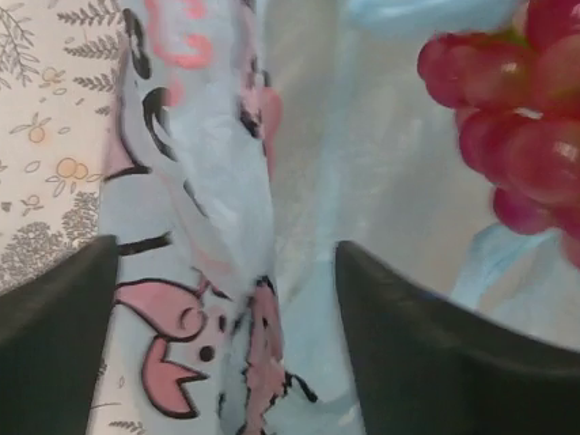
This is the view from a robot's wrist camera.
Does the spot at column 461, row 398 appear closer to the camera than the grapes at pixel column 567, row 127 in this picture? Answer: yes
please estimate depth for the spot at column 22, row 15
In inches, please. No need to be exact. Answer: 11in
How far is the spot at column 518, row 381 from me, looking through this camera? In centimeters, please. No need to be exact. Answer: 6cm
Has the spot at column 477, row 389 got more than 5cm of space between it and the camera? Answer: yes
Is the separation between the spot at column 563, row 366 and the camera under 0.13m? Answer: yes
